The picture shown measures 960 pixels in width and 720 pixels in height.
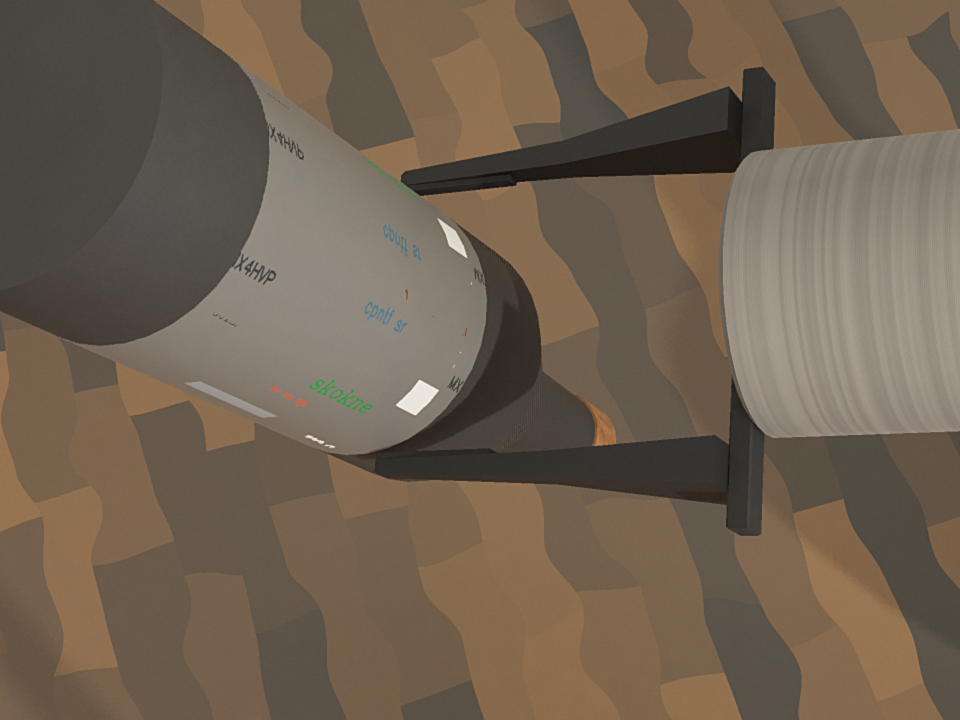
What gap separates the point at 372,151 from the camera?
828 mm

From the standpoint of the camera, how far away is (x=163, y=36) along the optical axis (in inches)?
14.74

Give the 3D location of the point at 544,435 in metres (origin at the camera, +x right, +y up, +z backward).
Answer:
(0.021, -0.024, -0.588)

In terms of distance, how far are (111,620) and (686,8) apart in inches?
15.67

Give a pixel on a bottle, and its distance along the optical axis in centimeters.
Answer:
(252, 249), 40.1 centimeters

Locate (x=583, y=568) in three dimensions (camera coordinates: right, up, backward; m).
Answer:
(0.041, -0.083, -0.723)

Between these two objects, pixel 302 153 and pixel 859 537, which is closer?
pixel 302 153

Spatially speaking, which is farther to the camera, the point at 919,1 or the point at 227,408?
the point at 919,1

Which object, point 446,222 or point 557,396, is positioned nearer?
point 446,222

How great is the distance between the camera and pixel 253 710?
69.4 centimetres

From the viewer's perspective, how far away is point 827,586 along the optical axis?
71.9 centimetres

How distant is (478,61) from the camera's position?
85.5cm

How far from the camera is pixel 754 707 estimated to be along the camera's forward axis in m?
0.69

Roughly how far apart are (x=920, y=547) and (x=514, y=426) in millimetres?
265

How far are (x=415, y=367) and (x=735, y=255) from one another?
9.3cm

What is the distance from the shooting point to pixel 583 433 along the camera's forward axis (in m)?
0.61

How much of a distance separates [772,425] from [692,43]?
1.475 feet

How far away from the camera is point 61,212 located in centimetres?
37.1
